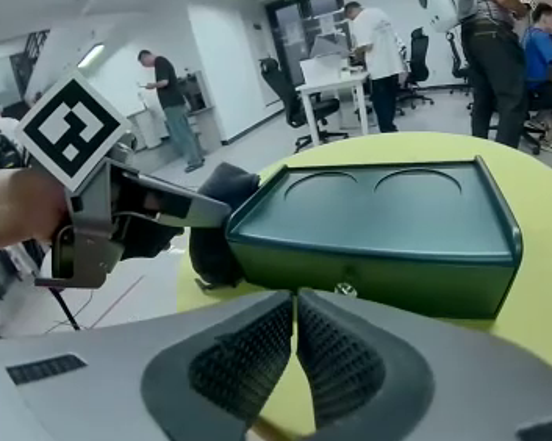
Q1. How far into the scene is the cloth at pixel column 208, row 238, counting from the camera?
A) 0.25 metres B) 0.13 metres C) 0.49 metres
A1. A

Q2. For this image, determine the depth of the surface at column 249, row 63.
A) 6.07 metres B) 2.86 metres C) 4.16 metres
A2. C

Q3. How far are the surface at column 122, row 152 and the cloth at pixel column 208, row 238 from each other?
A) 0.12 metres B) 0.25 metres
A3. A

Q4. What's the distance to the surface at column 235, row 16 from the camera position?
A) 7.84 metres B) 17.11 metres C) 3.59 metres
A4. C

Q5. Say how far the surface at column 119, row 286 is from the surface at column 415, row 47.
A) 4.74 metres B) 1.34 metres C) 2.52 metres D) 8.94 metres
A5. A

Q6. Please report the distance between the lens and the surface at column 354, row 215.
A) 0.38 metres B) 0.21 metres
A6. B

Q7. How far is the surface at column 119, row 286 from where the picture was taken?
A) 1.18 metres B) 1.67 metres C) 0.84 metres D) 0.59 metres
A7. B

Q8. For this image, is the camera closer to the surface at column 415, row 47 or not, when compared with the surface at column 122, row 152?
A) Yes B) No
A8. B

